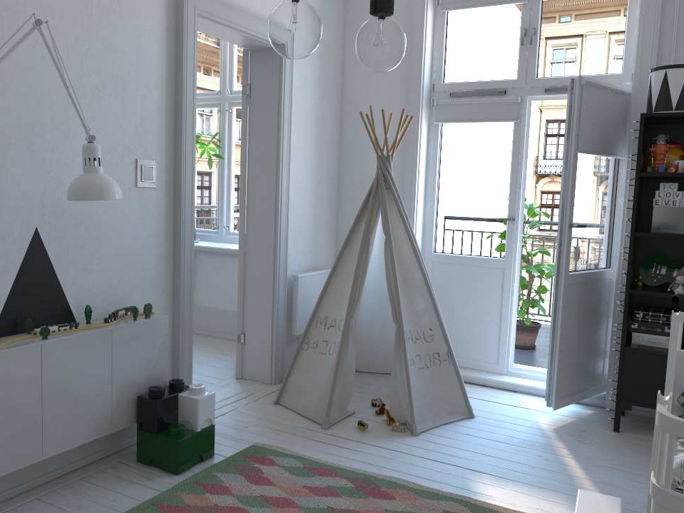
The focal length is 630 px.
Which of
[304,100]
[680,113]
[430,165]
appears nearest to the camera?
[680,113]

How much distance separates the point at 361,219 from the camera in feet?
12.1

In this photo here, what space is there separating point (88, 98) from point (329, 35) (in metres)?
2.09

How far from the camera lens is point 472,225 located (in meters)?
4.24

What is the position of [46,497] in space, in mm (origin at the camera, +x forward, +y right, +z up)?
(2432, -1146, -933)

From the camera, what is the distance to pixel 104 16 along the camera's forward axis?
2.66 meters

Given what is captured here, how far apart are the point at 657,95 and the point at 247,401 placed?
2.75 metres

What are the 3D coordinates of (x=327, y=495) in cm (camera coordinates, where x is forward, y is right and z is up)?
(253, -6, -96)

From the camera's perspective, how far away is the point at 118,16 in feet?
8.95

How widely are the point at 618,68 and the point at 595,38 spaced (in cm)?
23

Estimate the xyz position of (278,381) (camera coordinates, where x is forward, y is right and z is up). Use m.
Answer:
(3.99, -0.40, -0.79)

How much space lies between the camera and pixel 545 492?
8.71 feet

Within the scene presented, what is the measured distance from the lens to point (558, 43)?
12.8 ft

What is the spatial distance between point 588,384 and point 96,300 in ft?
9.06

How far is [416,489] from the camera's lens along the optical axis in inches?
103

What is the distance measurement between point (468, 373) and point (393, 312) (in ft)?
3.52

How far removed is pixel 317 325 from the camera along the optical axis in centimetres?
364

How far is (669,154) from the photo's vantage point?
331 centimetres

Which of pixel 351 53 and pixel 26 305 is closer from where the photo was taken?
pixel 26 305

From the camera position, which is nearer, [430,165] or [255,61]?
[255,61]

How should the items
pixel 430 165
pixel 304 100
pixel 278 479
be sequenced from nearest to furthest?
1. pixel 278 479
2. pixel 304 100
3. pixel 430 165

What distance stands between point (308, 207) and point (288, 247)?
34 centimetres

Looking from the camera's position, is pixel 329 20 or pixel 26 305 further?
pixel 329 20
